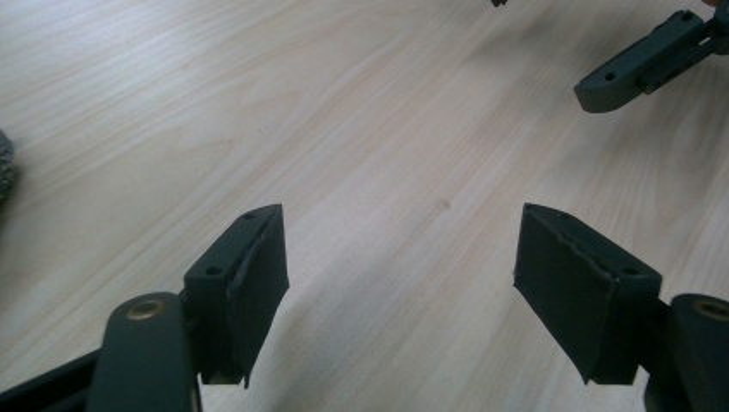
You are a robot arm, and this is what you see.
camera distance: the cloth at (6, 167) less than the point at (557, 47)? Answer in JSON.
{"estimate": true}
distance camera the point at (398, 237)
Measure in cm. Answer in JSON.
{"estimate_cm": 14.7}
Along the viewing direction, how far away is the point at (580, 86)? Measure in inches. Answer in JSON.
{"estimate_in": 5.6}
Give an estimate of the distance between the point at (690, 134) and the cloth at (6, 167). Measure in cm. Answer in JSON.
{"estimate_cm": 31.0}
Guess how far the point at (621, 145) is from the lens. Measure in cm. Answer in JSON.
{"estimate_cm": 18.7}
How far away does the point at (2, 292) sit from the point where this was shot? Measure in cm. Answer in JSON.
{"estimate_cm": 12.1}
